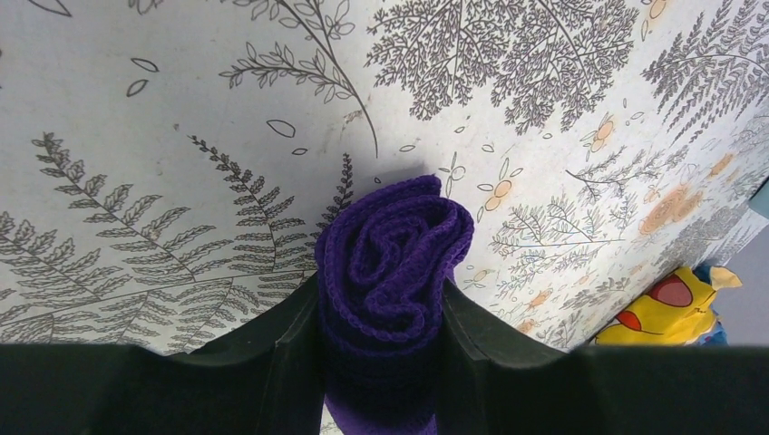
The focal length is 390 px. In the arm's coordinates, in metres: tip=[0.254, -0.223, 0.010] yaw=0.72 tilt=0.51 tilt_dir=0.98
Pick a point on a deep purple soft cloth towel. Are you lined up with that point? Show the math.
Deep purple soft cloth towel: at (394, 245)
Going straight down, the gripper lands at: (368, 256)
Offset right in the image ≈ -0.001 m
Offset up in the image ≈ 0.029 m
Image right, in the arm's axes = (cos(yaw), sin(yaw)) = (cos(0.72), sin(0.72)) = (0.752, 0.659)
Image up, in the arm's axes = (-sin(yaw), cos(yaw)) = (-0.659, 0.752)
Move = offset right * image right + offset up * image up = -0.001 * (0.752, 0.659) + 0.029 * (-0.659, 0.752) = (-0.020, 0.021) m
New position = tip + move = (0.254, -0.223) + (-0.020, 0.021) = (0.234, -0.202) m
Length of the move = sqrt((-0.020)^2 + 0.021^2) = 0.029 m
Lined up (within 0.02 m)? 0.029 >= 0.02, so no
